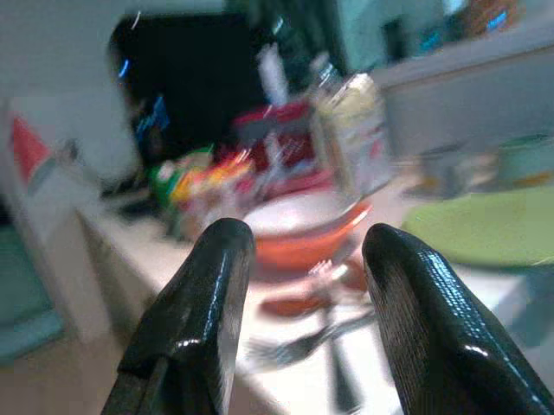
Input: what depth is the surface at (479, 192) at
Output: 57.7 cm
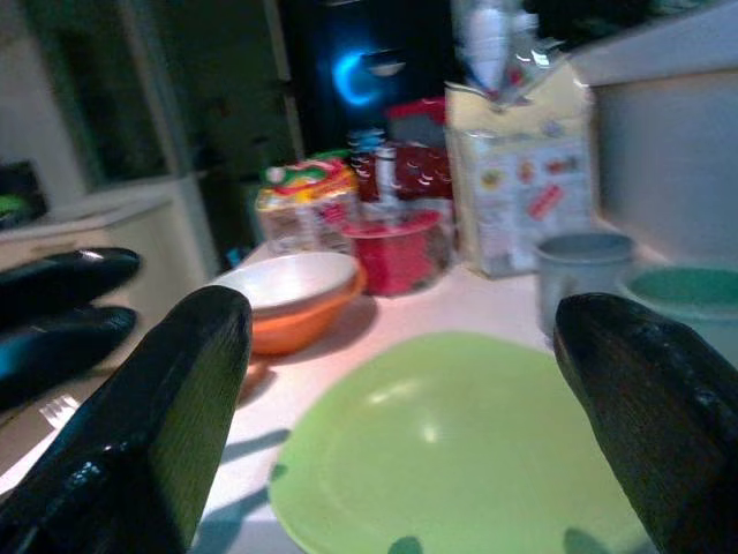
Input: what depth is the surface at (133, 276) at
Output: 22.4 cm
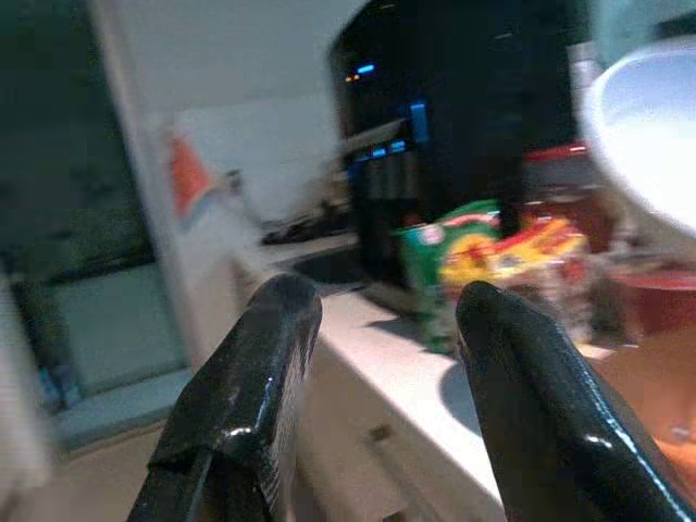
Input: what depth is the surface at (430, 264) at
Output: 51.0 cm
